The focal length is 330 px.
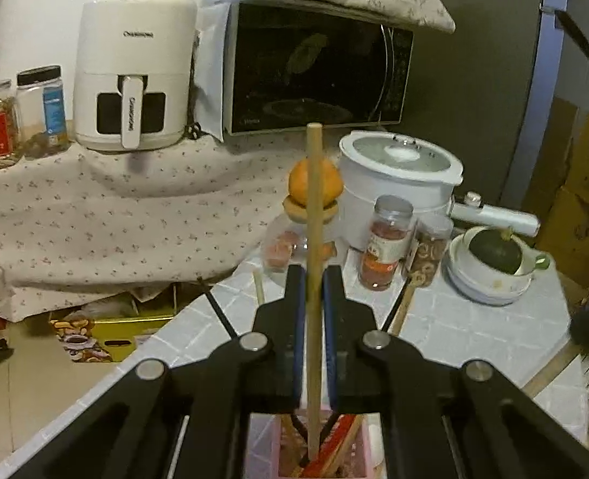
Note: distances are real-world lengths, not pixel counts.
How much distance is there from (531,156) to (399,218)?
491 millimetres

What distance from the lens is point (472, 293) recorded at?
1.638ft

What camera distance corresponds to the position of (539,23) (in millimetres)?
495

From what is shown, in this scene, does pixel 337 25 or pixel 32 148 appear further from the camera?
pixel 337 25

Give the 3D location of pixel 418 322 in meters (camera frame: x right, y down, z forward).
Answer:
(0.184, 0.130, 0.471)

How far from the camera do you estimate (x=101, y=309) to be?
0.579 meters

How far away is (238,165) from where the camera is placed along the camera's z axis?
0.645 meters

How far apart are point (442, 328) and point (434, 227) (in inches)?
6.28

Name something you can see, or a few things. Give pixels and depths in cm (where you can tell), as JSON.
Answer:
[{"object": "bare wooden chopstick", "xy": [312, 197]}, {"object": "microwave", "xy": [318, 66], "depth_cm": 57.3}]

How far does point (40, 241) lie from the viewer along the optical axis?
49.6cm

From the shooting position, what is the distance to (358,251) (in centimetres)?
61.4

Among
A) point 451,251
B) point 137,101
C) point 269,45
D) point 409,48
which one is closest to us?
point 137,101

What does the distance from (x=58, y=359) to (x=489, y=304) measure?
884mm

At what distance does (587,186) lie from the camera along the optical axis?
2.680 ft

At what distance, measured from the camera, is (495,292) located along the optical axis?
0.470 meters

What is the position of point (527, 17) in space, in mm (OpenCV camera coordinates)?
(557, -509, 515)

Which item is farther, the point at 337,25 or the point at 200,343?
the point at 337,25

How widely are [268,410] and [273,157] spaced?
0.646 metres
